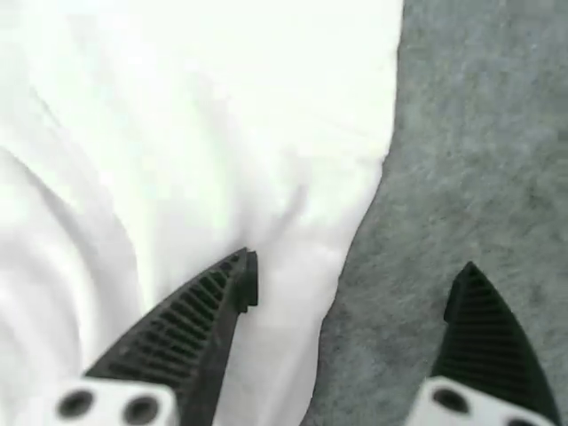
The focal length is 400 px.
The depth at point [122, 56] is 127 millimeters.
The distance from the camera to the white shirt seen at [178, 133] is 132 millimeters.
Point [488, 272] is at a depth of 139 millimeters.
In this image, the depth of point [347, 182] is roughly 134 millimeters.
Point [93, 27] has a depth from the camera of 125 millimeters.
Along the camera's viewing axis, point [412, 228] is 137 millimeters out.
Point [473, 406] is at a depth of 71 millimeters.
The distance from the camera to point [261, 251] is 139 millimeters.
